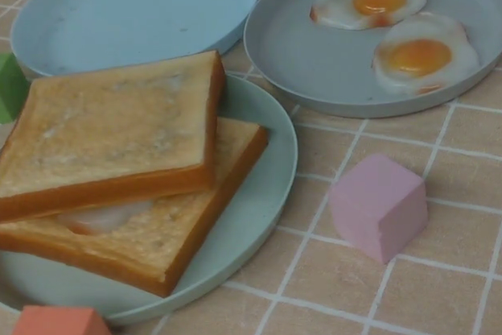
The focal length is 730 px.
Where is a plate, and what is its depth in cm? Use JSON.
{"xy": [310, 58], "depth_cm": 49.4}
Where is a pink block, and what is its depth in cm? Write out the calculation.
Pixel: (378, 195)
Edges: (346, 172), (413, 239)
Size in pixels = √((413 - 346)² + (239 - 172)²) = 95 px
Physical size ≈ 4.7 cm
Depth = focal length · physical size / size in pixels = 730 · 4.7 / 95 = 36.1 cm
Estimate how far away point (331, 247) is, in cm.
37.4
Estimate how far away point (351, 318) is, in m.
0.340
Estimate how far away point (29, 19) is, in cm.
54.6
